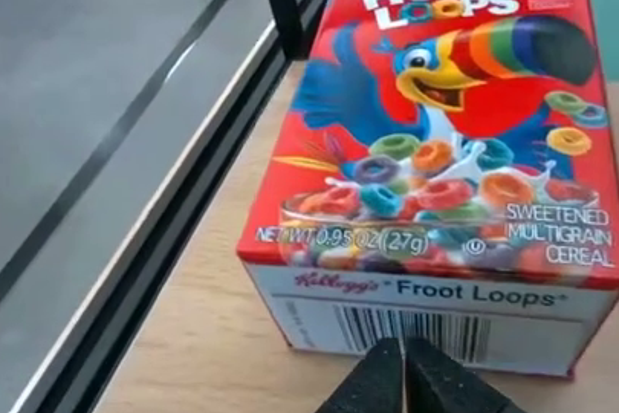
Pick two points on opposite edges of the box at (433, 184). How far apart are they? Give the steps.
Physical span ≈ 7.3 cm
Edges: (262, 184), (618, 184)
Span in pixels = 618 − 262 = 356 px
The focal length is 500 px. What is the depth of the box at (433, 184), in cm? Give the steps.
Distance = focal length × physical span / span in pixels = 500 × 7.3 / 356 = 10.3 cm
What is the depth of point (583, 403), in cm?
11.3
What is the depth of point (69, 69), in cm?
189.6
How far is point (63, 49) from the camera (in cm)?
197.8
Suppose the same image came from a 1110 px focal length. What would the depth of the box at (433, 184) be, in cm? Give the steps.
Distance = focal length × physical span / span in pixels = 1110 × 7.3 / 356 = 22.8 cm
